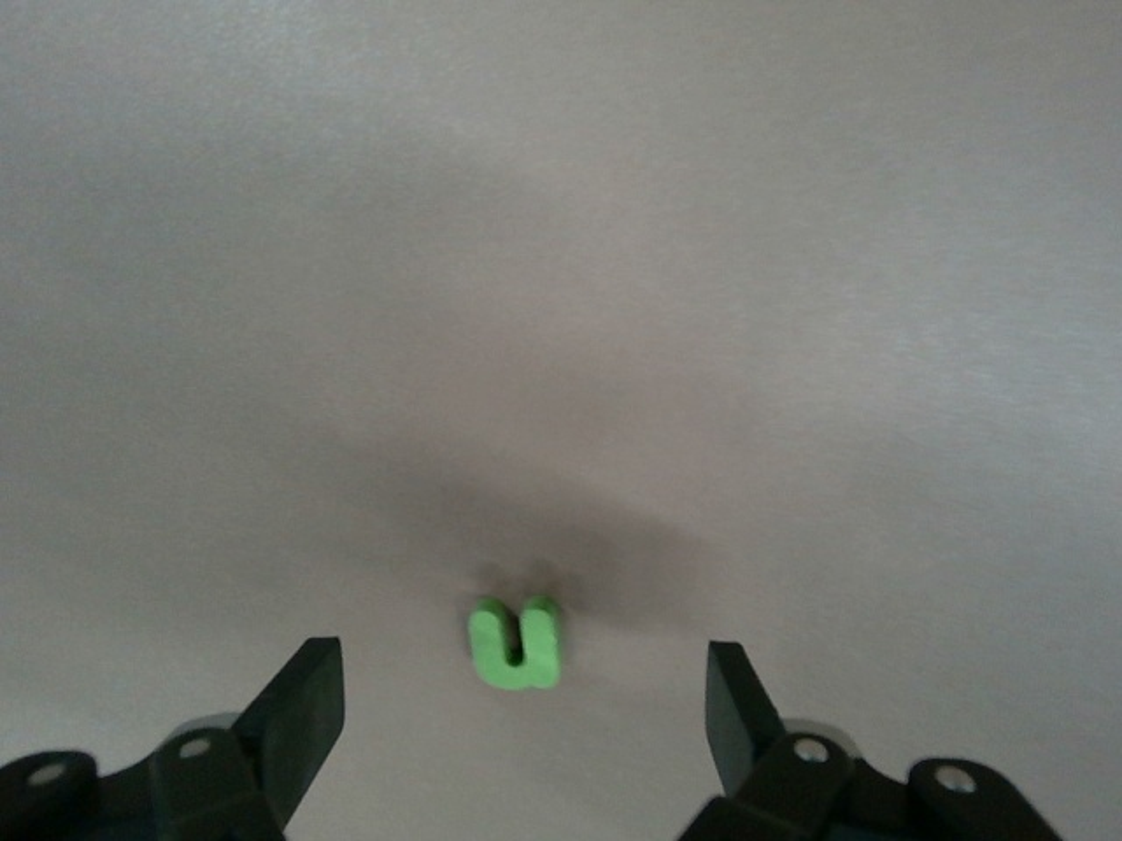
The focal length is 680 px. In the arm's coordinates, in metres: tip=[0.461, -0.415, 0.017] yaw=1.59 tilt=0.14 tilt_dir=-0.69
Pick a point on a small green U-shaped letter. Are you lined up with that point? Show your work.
Small green U-shaped letter: at (516, 656)
Going straight down, the gripper lands at: (534, 645)
Gap right in the image ≈ -0.006 m
Gap up in the image ≈ -0.006 m
Image right, in the arm's axes = (cos(yaw), sin(yaw)) = (cos(1.59), sin(1.59)) = (-0.019, 1.000)
Image up, in the arm's axes = (-sin(yaw), cos(yaw)) = (-1.000, -0.019)
Move = gap right * image right + gap up * image up = -0.006 * (-0.019, 1.000) + (-0.006) * (-1.000, -0.019) = (0.006, -0.006) m
Target = tip + move = (0.461, -0.415) + (0.006, -0.006) = (0.467, -0.421) m
Distance to move = sqrt(0.006^2 + (-0.006)^2) = 0.008 m
Lined up (within 0.02 m)? 0.008 < 0.02, so yes
